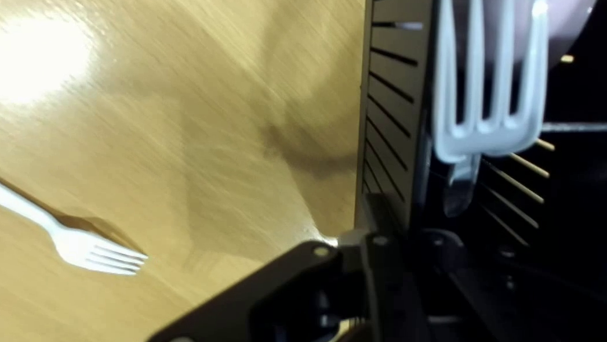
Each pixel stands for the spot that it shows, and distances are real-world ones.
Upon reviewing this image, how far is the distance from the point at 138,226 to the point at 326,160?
132 mm

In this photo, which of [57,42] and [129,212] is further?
[129,212]

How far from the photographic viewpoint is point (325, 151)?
10.73 inches

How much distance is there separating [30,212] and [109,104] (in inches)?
3.43

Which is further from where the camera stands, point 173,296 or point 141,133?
point 173,296

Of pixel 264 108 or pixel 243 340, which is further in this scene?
pixel 264 108

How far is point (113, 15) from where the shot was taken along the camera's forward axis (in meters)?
0.233

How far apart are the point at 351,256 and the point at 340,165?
0.153m

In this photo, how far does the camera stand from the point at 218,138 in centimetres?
26.3

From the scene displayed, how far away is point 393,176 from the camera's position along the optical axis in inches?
5.87

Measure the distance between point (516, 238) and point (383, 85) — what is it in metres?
0.085

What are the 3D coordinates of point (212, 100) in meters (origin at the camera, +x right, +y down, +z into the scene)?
(-0.054, -0.042, 0.254)

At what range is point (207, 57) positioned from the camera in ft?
0.802

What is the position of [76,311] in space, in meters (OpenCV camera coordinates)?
(-0.162, 0.100, 0.303)

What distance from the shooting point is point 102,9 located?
231 mm

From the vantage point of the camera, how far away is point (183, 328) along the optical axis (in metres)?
0.091

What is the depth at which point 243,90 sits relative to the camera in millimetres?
253
